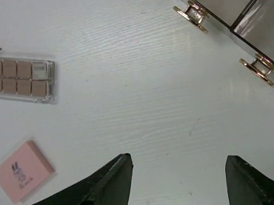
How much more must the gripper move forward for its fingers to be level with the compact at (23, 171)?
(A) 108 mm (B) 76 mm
A
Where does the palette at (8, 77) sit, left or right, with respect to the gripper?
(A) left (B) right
A
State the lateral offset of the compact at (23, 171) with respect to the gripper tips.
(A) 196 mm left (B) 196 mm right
A
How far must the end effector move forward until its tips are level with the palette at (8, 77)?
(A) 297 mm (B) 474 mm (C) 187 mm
C
